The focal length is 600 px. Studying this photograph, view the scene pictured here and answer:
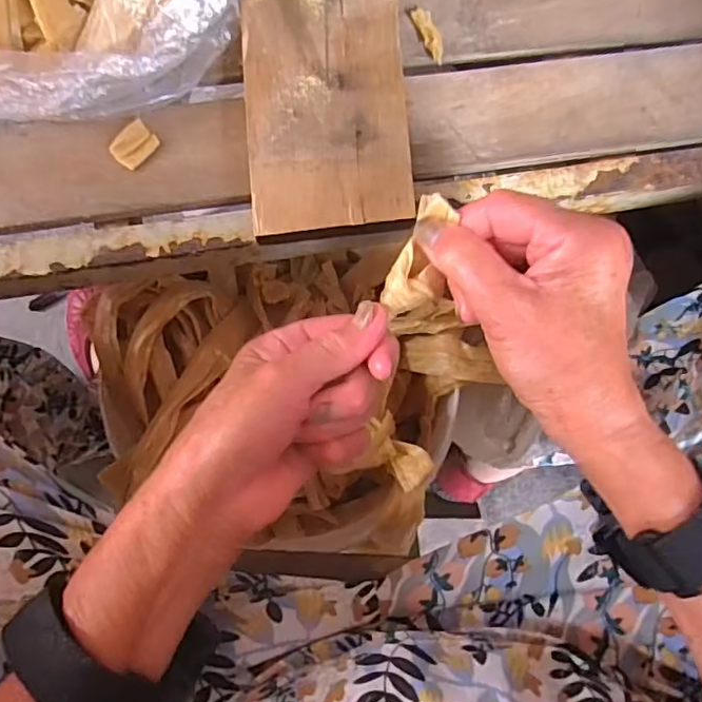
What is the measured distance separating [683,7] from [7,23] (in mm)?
387

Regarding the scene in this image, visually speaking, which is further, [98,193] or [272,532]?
[272,532]

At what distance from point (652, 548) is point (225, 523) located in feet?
0.549

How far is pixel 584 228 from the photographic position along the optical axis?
8.79 inches

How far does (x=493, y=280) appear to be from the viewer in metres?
0.234

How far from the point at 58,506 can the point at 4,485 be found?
2.6 centimetres

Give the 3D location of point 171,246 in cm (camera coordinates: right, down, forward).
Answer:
(-9.8, -5.7, 32.5)

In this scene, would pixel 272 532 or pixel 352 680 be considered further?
pixel 272 532

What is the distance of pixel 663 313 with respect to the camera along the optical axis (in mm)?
431

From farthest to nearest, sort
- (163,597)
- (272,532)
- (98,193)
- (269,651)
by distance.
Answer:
1. (272,532)
2. (98,193)
3. (269,651)
4. (163,597)

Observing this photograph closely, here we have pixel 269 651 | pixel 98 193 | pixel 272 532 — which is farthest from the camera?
pixel 272 532

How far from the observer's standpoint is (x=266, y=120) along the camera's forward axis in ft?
1.034

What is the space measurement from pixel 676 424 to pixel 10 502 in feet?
1.132

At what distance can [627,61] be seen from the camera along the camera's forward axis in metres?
0.348

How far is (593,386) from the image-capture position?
0.731 ft

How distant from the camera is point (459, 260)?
24.0 centimetres

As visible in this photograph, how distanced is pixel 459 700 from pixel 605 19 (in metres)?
0.379

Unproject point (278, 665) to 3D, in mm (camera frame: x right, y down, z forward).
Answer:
(-35, 154, 292)

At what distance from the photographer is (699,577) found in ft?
0.717

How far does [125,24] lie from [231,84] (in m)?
0.059

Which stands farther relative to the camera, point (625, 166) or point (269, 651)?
point (625, 166)

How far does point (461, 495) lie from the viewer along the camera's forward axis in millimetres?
609

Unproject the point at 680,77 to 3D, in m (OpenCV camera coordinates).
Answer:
(0.196, -0.162, 0.351)
